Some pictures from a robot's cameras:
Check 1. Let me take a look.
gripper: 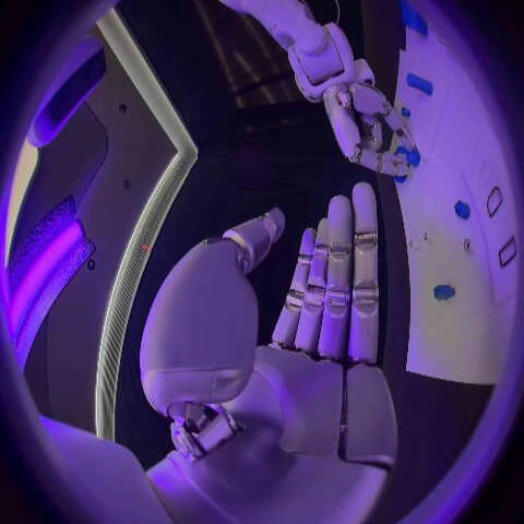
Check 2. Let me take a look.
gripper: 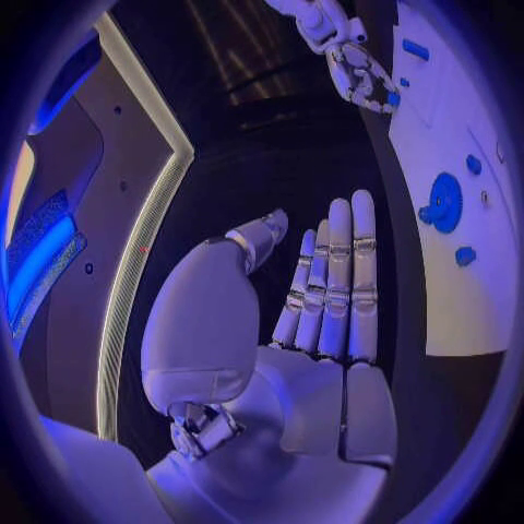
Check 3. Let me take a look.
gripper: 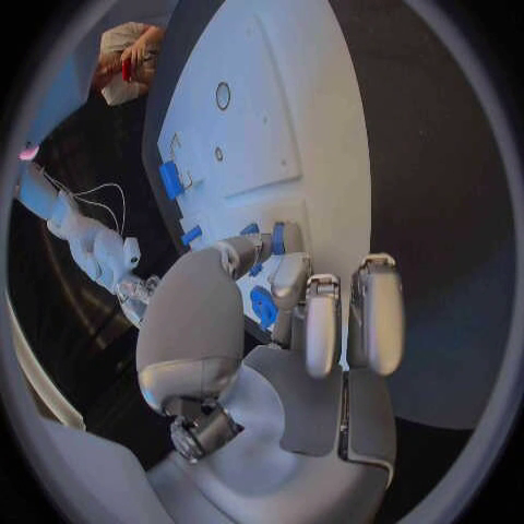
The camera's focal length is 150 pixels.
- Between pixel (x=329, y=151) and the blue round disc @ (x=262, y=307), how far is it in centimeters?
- 19.4 centimetres
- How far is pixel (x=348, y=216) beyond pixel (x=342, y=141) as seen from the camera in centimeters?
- 2.2 centimetres
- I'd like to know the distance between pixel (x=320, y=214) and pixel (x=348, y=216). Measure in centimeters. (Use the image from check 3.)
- 2.3 centimetres
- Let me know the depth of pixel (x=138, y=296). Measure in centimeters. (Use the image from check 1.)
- 91.4 centimetres
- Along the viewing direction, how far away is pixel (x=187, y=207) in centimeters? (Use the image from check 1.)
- 104.5 centimetres
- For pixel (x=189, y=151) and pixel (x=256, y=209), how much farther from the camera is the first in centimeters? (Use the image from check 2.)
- 47.3 centimetres
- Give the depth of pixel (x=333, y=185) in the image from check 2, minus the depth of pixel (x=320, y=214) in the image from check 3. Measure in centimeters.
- 51.5 centimetres
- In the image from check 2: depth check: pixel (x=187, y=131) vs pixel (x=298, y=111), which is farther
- pixel (x=187, y=131)
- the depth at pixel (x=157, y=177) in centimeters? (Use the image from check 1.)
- 100.9 centimetres
